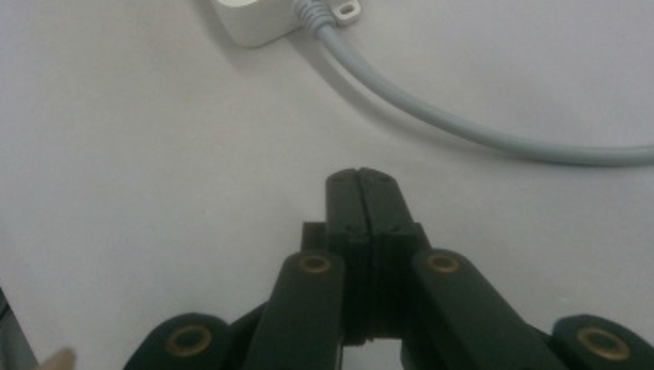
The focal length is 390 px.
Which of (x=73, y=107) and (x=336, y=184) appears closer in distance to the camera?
(x=336, y=184)

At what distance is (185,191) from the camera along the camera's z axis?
16.0 centimetres

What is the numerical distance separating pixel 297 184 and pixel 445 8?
10.9 cm

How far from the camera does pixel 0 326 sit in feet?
0.685

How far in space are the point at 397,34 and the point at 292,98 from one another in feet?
0.189

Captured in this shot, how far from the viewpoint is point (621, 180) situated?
155mm

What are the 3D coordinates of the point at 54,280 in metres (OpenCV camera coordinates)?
(-0.109, 0.038, 0.152)

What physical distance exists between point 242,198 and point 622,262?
14.9cm

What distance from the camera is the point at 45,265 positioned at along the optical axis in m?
0.153

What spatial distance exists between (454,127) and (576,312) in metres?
0.082

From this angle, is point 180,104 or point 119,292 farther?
point 180,104

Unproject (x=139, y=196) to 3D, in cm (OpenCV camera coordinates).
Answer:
(-7.8, 0.5, 16.0)

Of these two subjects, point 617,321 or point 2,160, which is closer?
point 617,321

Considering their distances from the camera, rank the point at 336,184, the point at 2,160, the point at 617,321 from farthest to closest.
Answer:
the point at 2,160, the point at 617,321, the point at 336,184

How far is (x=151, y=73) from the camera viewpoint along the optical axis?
17.5cm

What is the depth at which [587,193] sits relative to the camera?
0.154m

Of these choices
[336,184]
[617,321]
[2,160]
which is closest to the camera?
[336,184]

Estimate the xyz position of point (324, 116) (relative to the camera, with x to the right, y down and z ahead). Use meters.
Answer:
(-0.001, -0.030, 0.167)

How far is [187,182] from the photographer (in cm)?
16.1

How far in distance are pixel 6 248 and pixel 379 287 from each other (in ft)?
0.526

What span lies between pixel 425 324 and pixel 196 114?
13.8 centimetres

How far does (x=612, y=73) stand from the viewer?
0.551ft

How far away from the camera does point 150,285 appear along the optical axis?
150 millimetres
